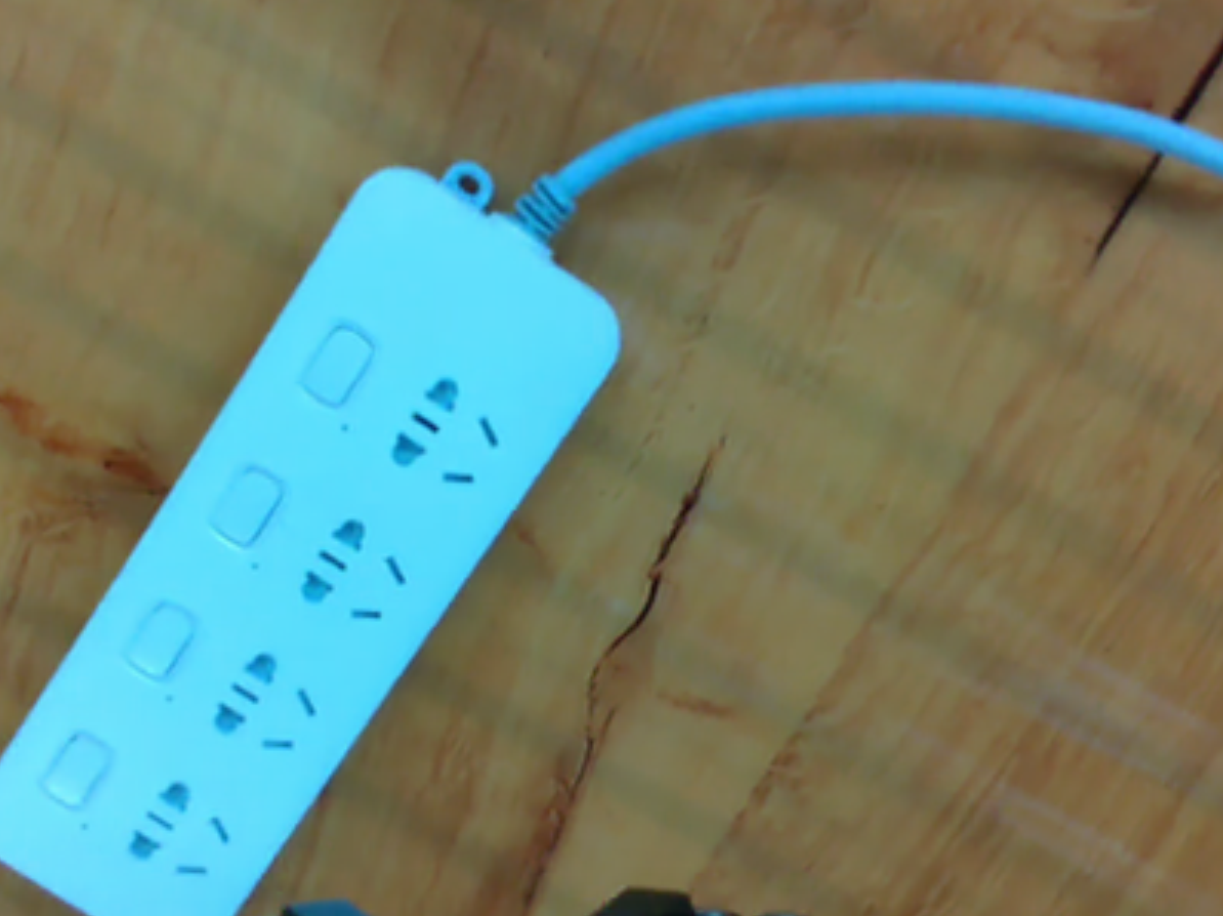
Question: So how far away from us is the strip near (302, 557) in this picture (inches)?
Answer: 13.9 in

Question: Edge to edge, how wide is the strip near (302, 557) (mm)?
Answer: 74 mm

